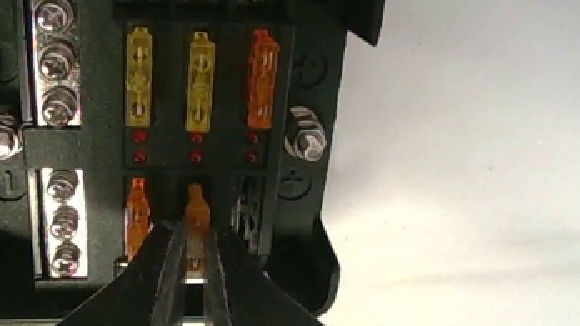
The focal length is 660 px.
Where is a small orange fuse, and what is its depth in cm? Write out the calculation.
Location: (265, 47)
Endpoints: (257, 129), (266, 31)
Size in pixels = √((266 − 257)² + (129 − 31)²) = 98 px
Physical size ≈ 2.1 cm
Distance = focal length × physical size ÷ size in pixels = 660 × 2.1 ÷ 98 = 14.1 cm
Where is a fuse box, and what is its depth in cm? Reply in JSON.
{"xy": [152, 79], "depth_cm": 13.8}
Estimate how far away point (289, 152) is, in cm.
15.1
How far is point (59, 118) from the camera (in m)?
0.141
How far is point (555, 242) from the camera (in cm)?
20.0
